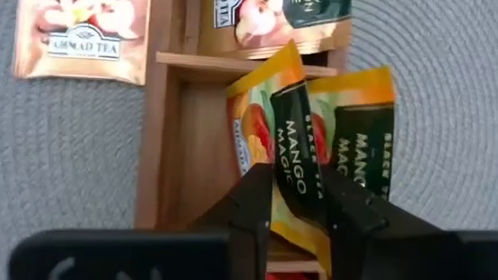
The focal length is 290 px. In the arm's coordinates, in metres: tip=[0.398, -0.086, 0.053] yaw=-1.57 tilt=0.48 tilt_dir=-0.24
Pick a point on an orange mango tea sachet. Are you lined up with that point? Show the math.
Orange mango tea sachet: pixel (278, 151)
Where the gripper would land: (290, 169)
Gap right in the image ~ -0.007 m
Gap up in the image ~ 0.007 m
Image right, in the arm's axes = (cos(yaw), sin(yaw)) = (cos(-1.57), sin(-1.57)) = (0.001, -1.000)
Image up, in the arm's axes = (-sin(yaw), cos(yaw)) = (1.000, 0.001)
Move = gap right * image right + gap up * image up = -0.007 * (0.001, -1.000) + 0.007 * (1.000, 0.001) = (0.007, 0.007) m
Target = tip + move = (0.398, -0.086) + (0.007, 0.007) = (0.405, -0.079) m
Distance to move = sqrt(0.007**2 + 0.007**2) = 0.010 m
Lined up (within 0.02 m)? 0.010 < 0.02, so yes
